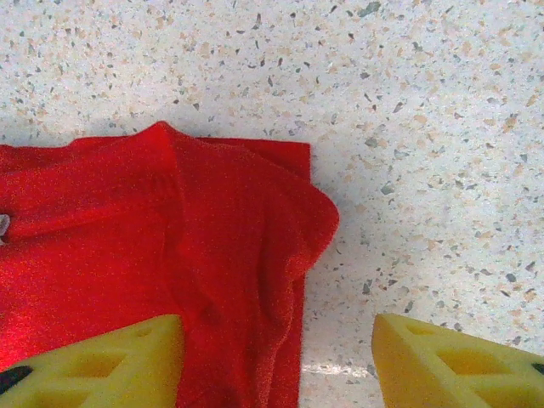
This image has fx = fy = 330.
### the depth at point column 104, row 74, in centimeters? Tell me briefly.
The distance between the lens and point column 104, row 74 is 13.1 cm.

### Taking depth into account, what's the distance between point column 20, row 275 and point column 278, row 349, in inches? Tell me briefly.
The distance separating point column 20, row 275 and point column 278, row 349 is roughly 4.3 in.

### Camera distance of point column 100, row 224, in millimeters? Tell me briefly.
From the lens, point column 100, row 224 is about 131 mm away.

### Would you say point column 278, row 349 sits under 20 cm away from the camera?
yep

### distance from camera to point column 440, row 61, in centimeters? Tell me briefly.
From the lens, point column 440, row 61 is about 10.8 cm away.

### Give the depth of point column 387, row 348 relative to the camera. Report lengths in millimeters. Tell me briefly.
Point column 387, row 348 has a depth from the camera of 83 mm.

